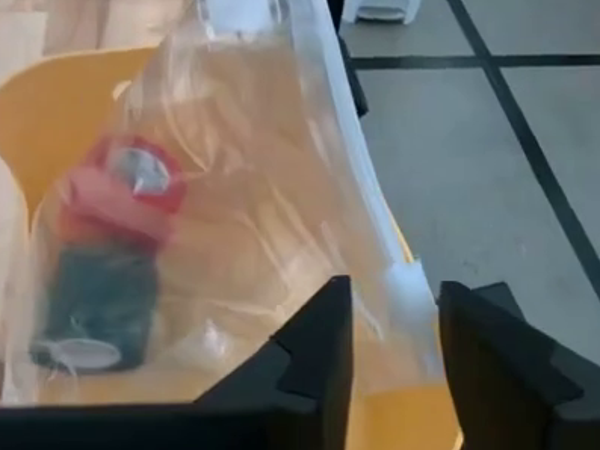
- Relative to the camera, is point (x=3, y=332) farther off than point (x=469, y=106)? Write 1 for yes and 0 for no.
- 0
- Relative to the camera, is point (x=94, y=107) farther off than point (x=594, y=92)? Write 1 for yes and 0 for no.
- 0
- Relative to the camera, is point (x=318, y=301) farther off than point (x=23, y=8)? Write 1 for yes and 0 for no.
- 0
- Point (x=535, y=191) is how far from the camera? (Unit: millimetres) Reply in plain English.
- The z-distance from the camera to point (x=535, y=191) is 1538 mm.
